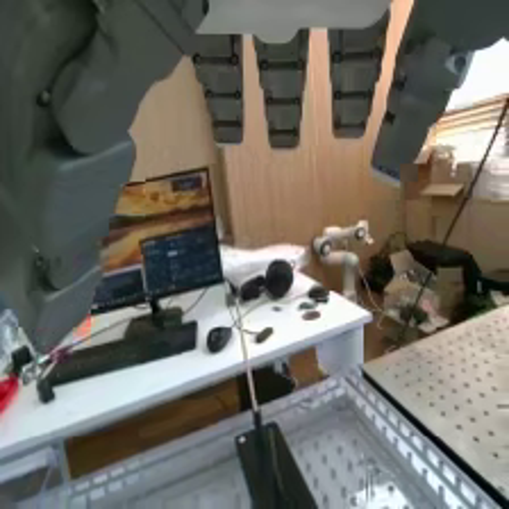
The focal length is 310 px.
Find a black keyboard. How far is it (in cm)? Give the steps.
Location: (123, 353)
Opposite edges: (52, 372), (197, 334)
Size in pixels = √((197 − 52)² + (372 − 334)²) = 150 px
Real size ≈ 43.0 cm
Depth = focal length × real size / size in pixels = 310 × 43.0 / 150 = 88.9 cm
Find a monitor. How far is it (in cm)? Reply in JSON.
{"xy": [162, 242], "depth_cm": 109.7}
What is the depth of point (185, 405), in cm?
190.5
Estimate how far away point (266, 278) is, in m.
1.16
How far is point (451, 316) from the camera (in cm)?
225.5
